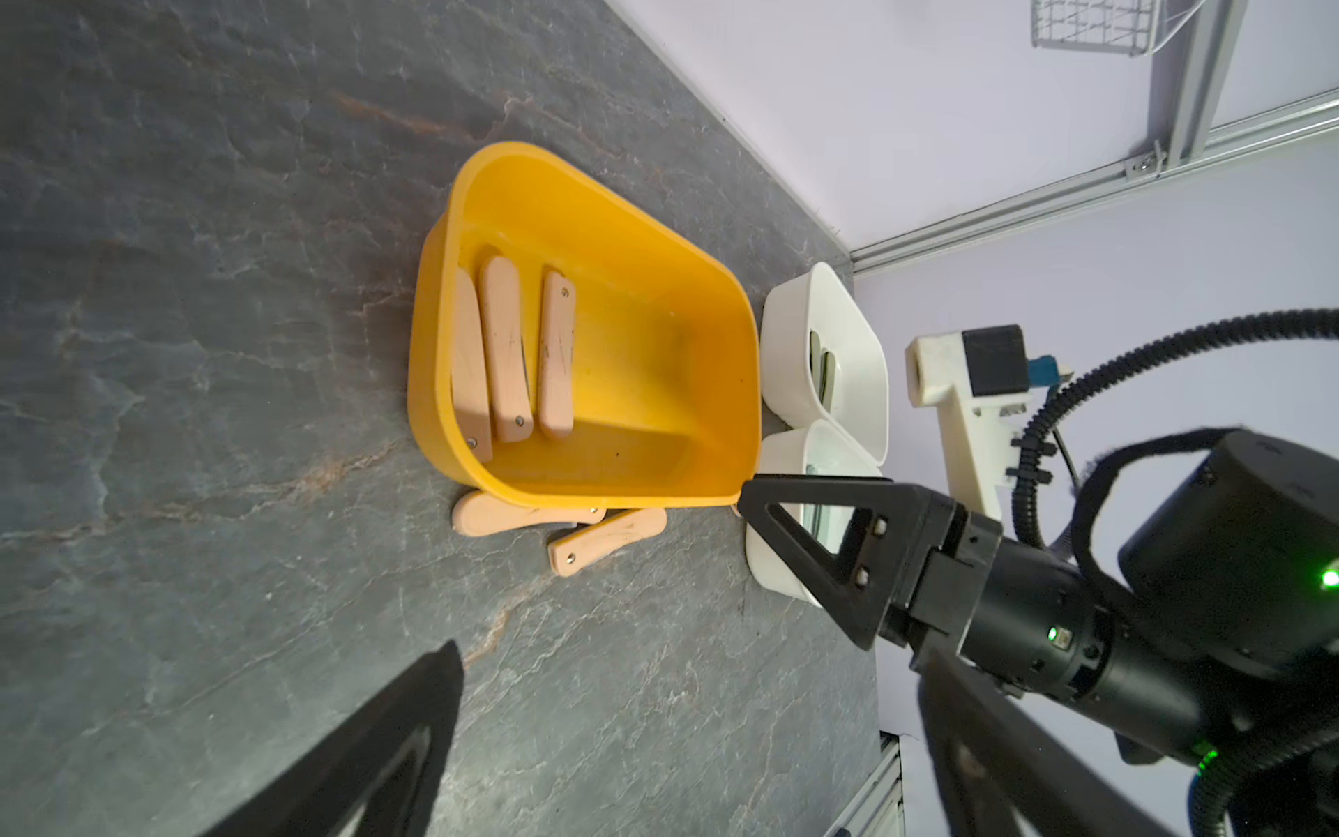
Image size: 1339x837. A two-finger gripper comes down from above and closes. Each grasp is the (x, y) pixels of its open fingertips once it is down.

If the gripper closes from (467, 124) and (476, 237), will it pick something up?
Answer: No

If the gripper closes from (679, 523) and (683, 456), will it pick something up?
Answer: No

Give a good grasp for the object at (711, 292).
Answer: [[610, 525], [612, 384]]

